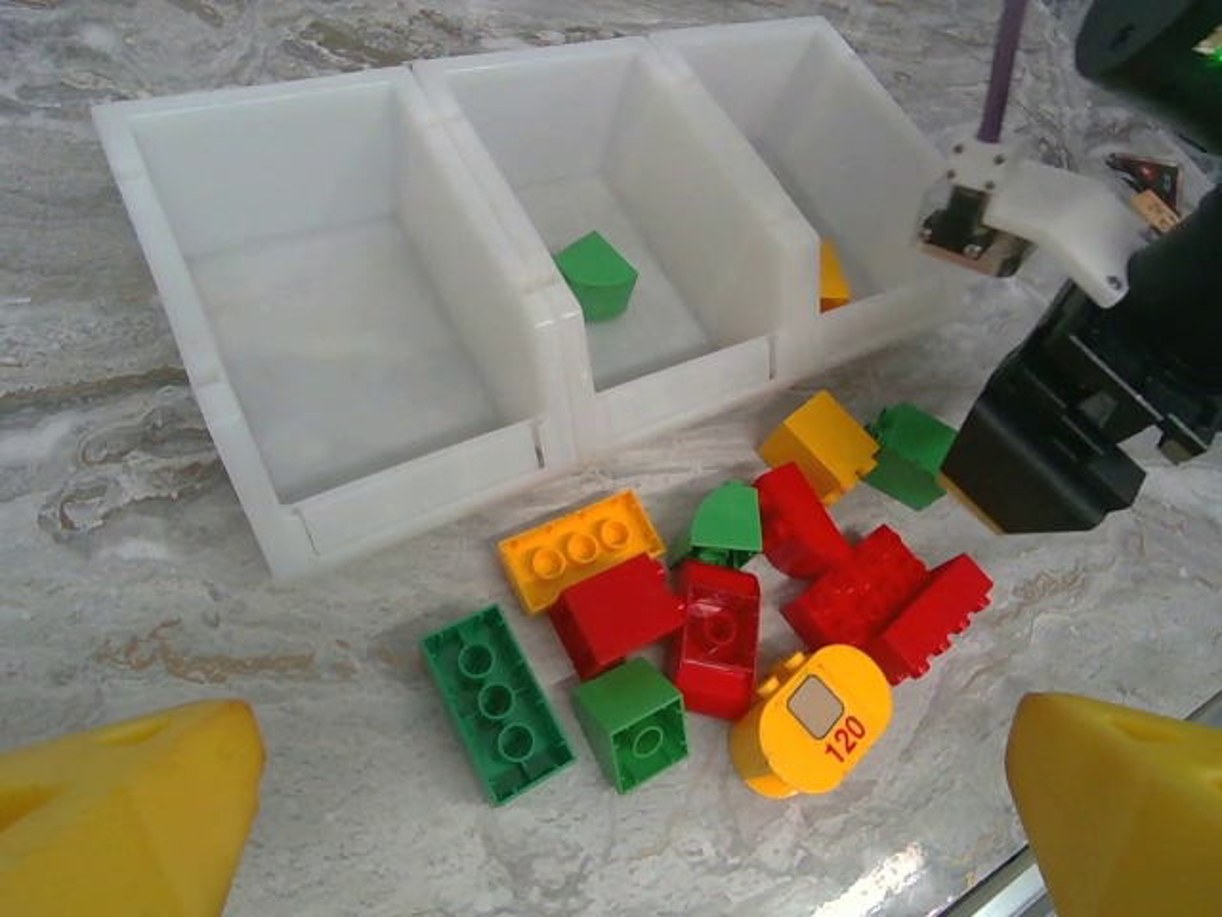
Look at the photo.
[request] Teleop here, how wide is the white three-bin tray so I can set the jaws?
[reply] About 182 millimeters across.
[request] In this picture, how far from the camera is the white three-bin tray?
[reply] Roughly 271 millimeters from the viewpoint.
